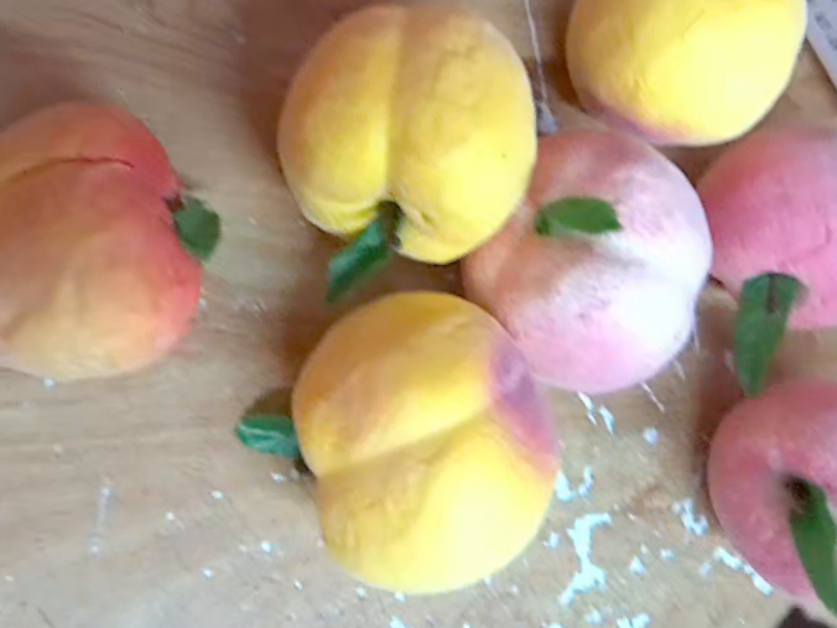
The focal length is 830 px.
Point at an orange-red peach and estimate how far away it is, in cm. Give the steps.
Location: (61, 270)
Opposite edges: (22, 119), (88, 377)
Span in pixels = √((88 − 22)² + (377 − 119)²) = 266 px
True span ≈ 6.6 cm
Distance = focal length × true span ÷ span in pixels = 830 × 6.6 ÷ 266 = 20.6 cm
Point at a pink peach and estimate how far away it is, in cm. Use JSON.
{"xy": [812, 430], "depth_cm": 29.2}
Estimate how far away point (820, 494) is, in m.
0.28
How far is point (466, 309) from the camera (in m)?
0.25
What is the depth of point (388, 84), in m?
0.24
